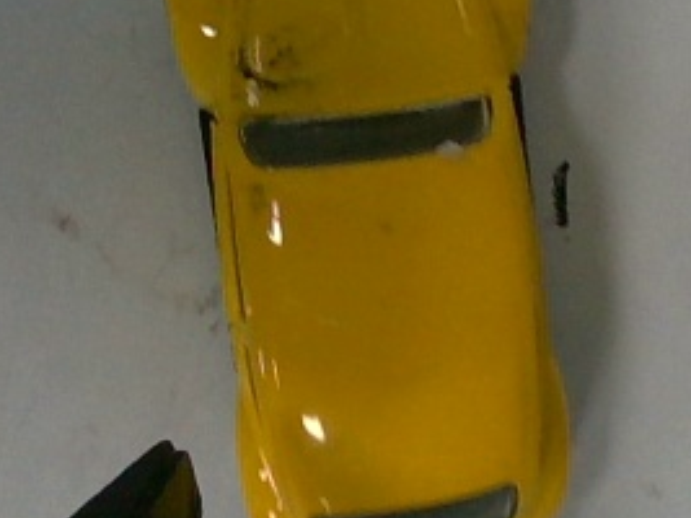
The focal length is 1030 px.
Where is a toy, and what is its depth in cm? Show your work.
Location: (368, 221)
Edge pixels: (219, 253), (533, 204)
Size in pixels = sqrt((533 - 219)^2 + (253 - 204)^2) = 318 px
Real size: about 3.9 cm
Distance = focal length * real size / size in pixels = 1030 * 3.9 / 318 = 12.6 cm
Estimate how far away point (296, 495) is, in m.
0.123
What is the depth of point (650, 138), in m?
0.166
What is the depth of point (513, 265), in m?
0.126
